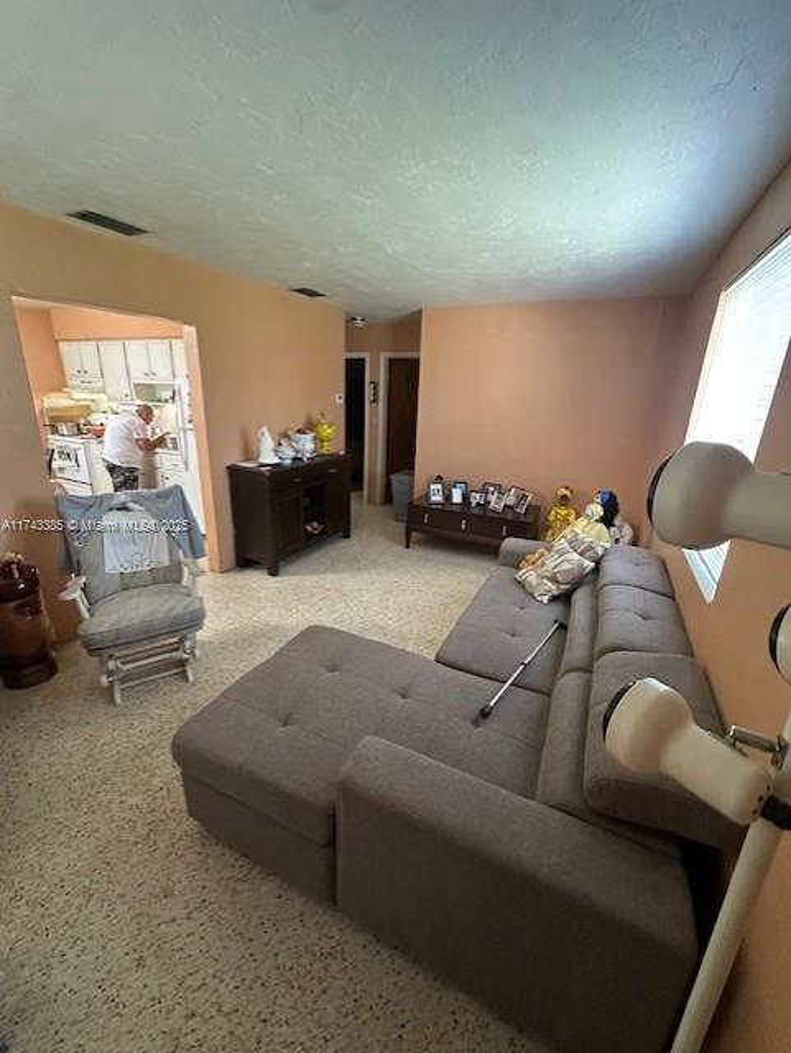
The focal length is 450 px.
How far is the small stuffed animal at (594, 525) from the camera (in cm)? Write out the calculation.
Edges: (576, 520), (610, 544)
Real size ≈ 29.0 cm
Size in the image = √((610 - 576)² + (544 - 520)²) = 42 px
Distance from the camera = focal length × real size / size in the image = 450 × 29.0 / 42 = 310.7 cm
